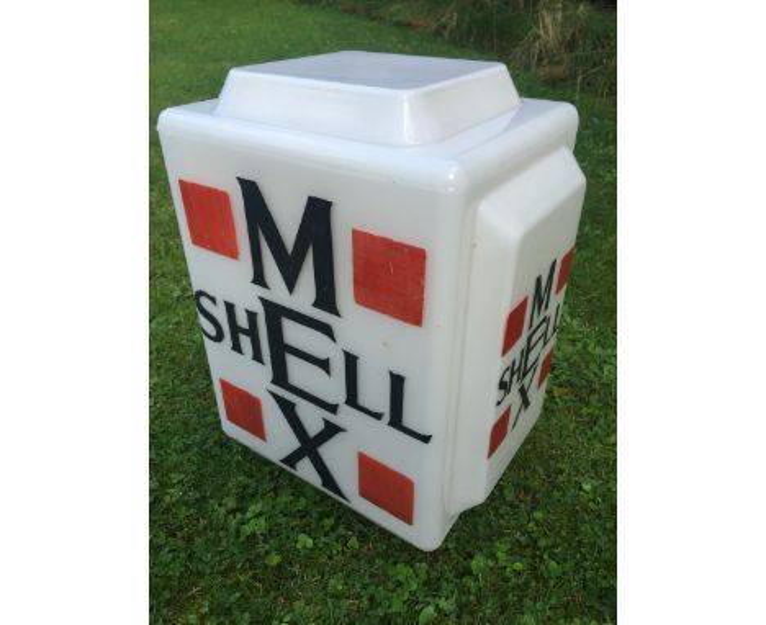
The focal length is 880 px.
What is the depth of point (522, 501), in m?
1.01
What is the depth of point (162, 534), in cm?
98.0
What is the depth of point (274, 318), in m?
0.87
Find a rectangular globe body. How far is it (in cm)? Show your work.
Pixel: (380, 269)
Edge pixels: (336, 53), (429, 548)
Size in pixels = sqrt((429 - 336)**2 + (548 - 53)**2) = 504 px
Actual size ~ 46.0 cm
Distance = focal length * actual size / size in pixels = 880 * 46.0 / 504 = 80.3 cm
